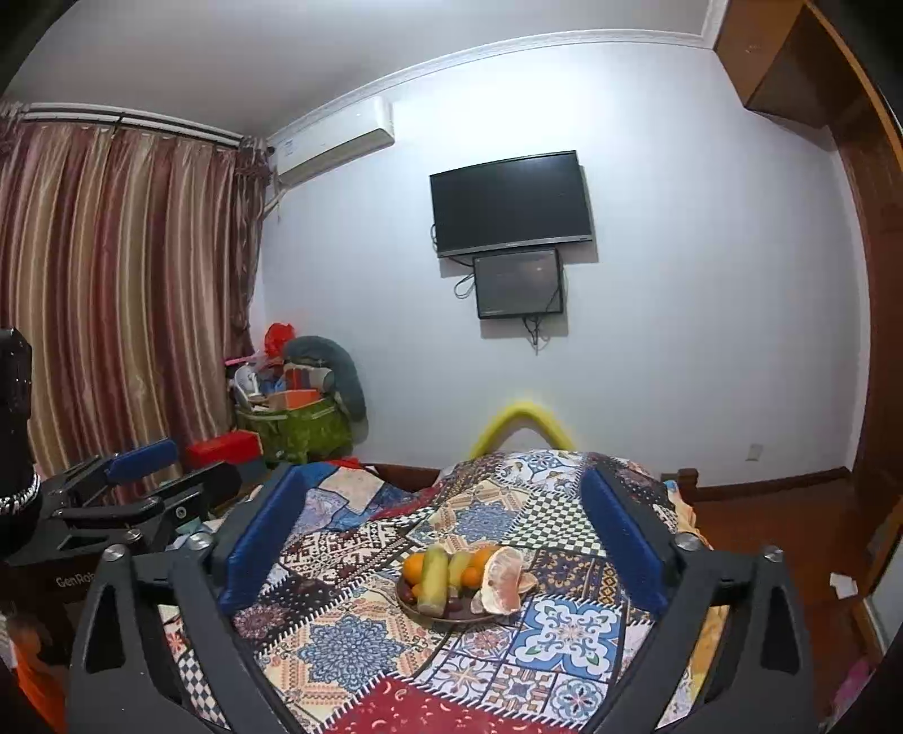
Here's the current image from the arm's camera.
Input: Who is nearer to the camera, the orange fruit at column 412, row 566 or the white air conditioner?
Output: the orange fruit
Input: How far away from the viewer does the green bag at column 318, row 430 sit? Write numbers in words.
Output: one hundred seventy-two centimetres
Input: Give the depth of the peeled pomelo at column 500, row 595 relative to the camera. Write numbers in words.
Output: thirty-eight centimetres
